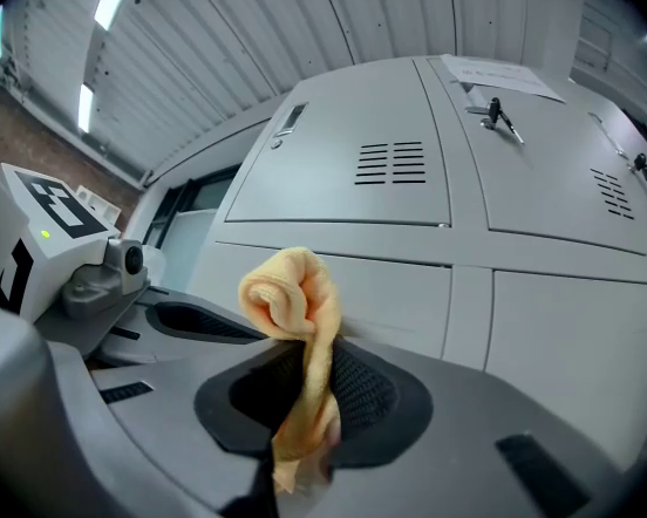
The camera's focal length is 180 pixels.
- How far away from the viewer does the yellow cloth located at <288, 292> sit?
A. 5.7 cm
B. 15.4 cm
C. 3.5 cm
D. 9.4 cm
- D
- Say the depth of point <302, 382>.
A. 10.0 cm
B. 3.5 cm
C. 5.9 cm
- A
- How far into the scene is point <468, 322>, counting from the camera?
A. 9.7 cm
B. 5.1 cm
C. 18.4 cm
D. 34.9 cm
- A
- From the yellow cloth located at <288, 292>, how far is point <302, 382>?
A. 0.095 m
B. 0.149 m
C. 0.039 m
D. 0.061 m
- D
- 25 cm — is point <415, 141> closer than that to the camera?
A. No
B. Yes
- B
